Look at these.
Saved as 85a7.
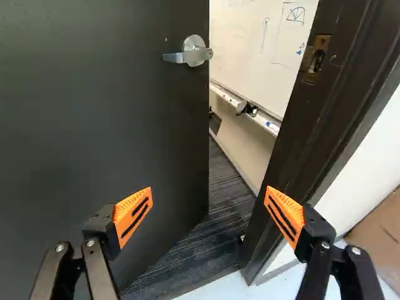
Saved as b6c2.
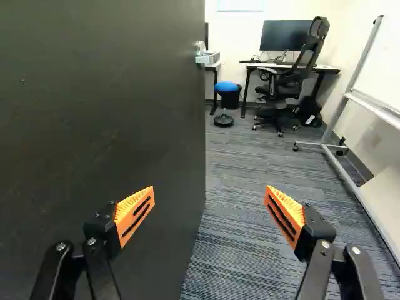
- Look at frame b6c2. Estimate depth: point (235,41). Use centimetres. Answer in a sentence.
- The camera is 241.5 centimeters from point (235,41).
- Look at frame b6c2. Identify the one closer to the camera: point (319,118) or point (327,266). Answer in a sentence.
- Point (327,266) is in front.
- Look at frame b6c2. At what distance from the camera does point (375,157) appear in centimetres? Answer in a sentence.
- It's 131.7 centimeters away.
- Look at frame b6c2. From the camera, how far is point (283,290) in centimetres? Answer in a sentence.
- I'd estimate 78.8 centimeters.
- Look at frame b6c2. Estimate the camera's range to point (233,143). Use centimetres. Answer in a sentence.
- It's about 196.2 centimeters away.
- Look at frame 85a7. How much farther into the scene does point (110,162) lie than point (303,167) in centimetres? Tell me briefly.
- Around 14.1 centimeters, I think.
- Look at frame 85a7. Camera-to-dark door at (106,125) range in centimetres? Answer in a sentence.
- It's 40.2 centimeters away.
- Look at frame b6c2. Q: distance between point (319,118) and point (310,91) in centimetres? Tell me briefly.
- Straight line: 65.3 centimeters.
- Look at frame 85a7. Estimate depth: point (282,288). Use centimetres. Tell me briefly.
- About 75.5 centimeters.
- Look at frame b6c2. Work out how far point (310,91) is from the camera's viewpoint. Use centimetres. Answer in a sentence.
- Its depth is about 258.0 centimeters.
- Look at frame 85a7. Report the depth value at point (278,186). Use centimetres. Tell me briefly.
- Estimated at 38.3 centimeters.
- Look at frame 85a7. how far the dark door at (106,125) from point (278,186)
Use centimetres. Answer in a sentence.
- They're about 48.1 centimeters apart.
